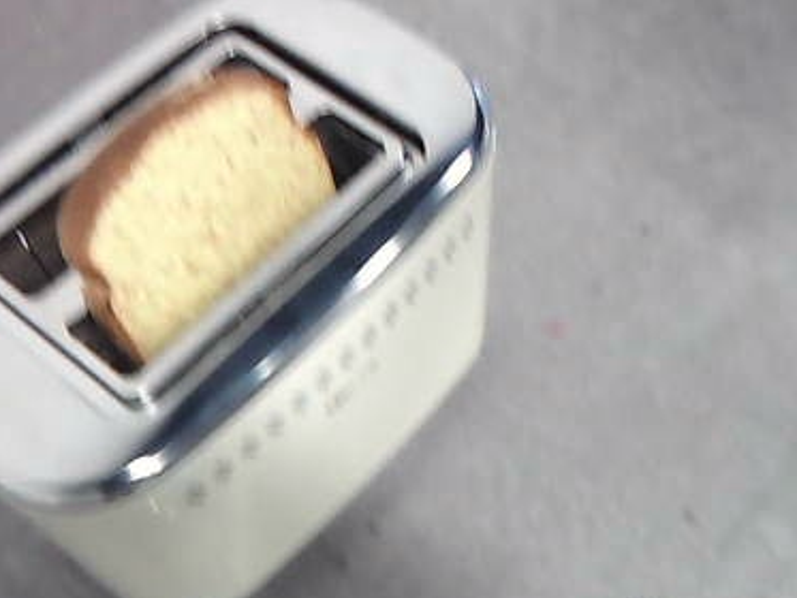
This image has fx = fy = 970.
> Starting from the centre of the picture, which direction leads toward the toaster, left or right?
left
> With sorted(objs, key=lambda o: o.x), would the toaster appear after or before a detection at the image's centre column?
before
